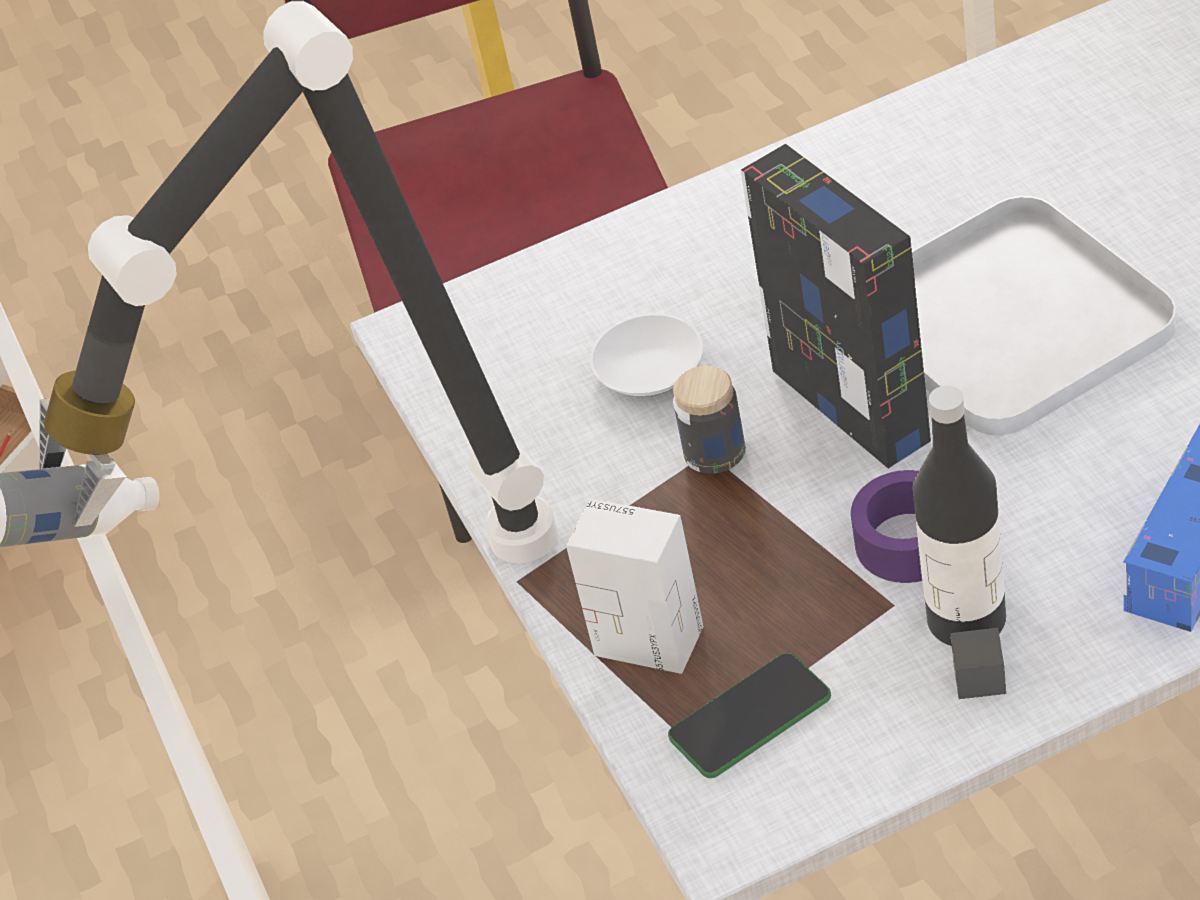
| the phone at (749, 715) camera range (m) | 2.4 |
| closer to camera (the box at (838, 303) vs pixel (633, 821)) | box at (838, 303) |
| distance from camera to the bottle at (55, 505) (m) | 2.2 |
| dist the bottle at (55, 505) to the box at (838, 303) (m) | 0.8 |
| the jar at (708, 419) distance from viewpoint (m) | 2.6 |
